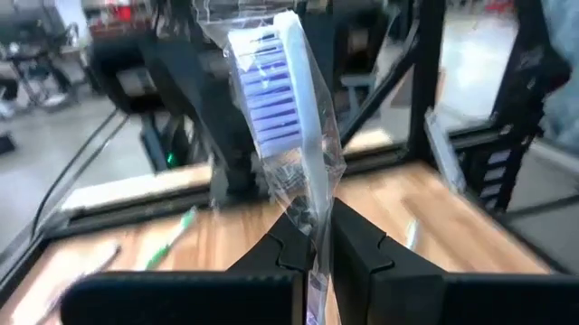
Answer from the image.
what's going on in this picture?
a black gripper is holding up a plastic-wrapped toothbrush over a wooden table with a few other slim items on it, with black robot equipment and a blurry room behind.
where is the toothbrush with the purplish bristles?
it's in a clear plastic wrapper, held between the black gripper fingers above the wooden table.
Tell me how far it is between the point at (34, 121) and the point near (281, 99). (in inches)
About 233 in
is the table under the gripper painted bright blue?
no, it's a light wood color
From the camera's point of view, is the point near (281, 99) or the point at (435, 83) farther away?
The point at (435, 83)
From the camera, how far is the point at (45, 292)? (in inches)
About 17 in
